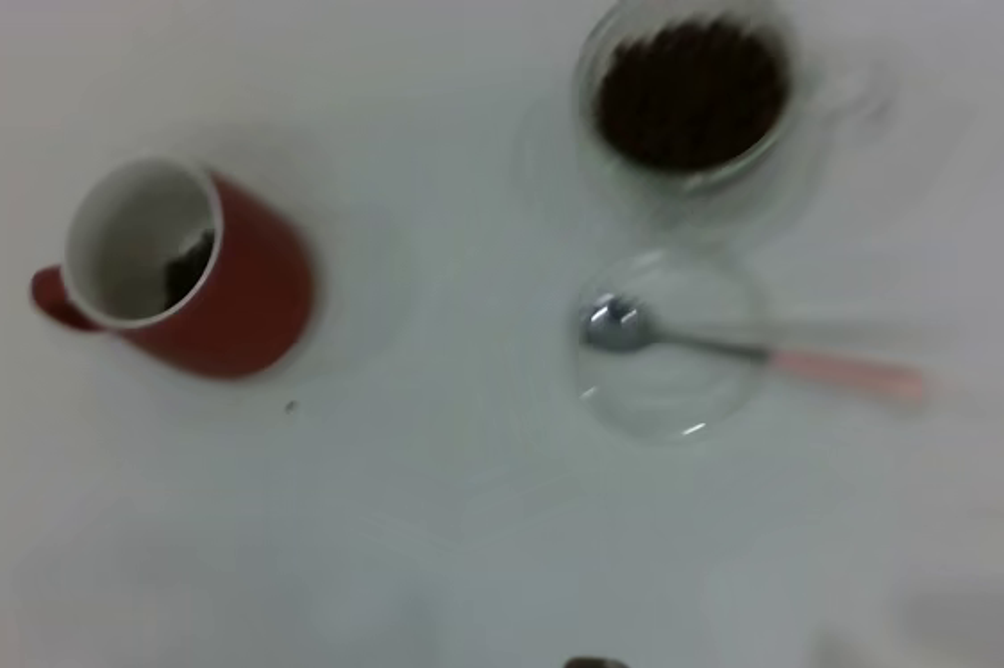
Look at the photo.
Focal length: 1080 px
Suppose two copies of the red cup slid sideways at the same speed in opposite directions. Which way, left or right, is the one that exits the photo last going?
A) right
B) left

A)

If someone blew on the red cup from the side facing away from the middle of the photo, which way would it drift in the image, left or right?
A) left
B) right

B)

